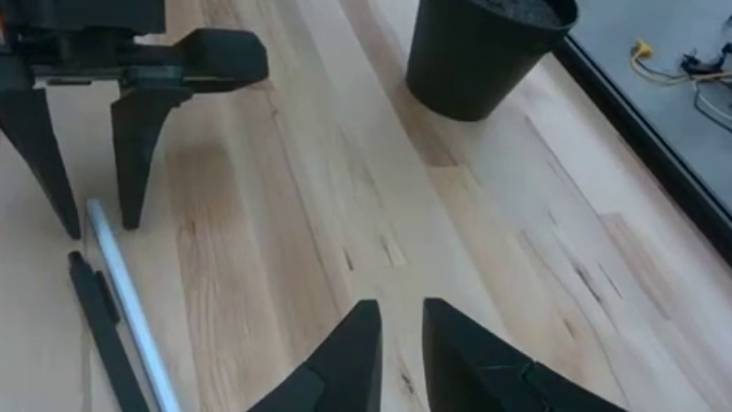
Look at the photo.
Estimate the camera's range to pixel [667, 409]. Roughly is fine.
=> 29 cm.
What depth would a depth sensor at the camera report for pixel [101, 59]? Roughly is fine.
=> 24 cm.
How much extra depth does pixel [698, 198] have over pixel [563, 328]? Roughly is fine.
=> 11 cm.
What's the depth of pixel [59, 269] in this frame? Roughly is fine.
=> 24 cm.
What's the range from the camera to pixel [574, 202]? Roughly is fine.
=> 39 cm.
